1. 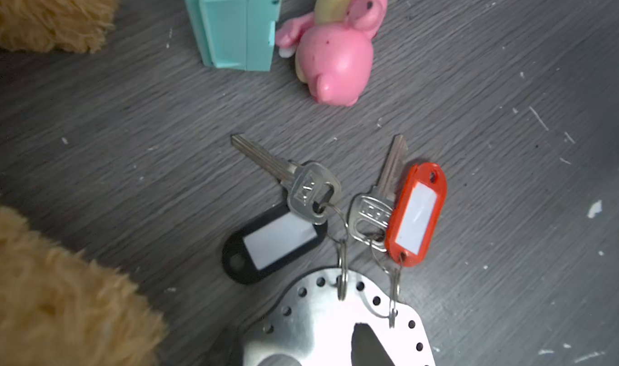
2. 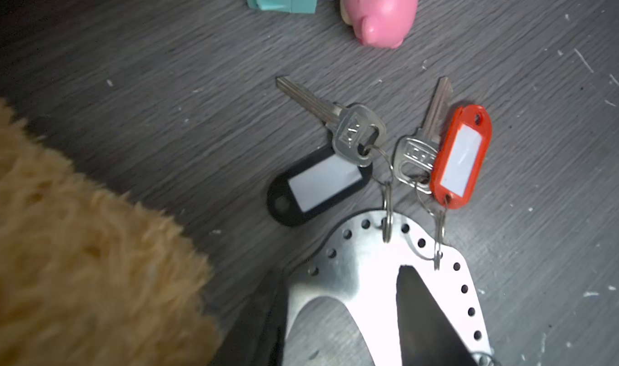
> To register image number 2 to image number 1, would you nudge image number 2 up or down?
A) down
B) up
A) down
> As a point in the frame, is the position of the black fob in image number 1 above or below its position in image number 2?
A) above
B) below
B) below
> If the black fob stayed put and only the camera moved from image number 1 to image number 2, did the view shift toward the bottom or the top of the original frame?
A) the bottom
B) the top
A) the bottom
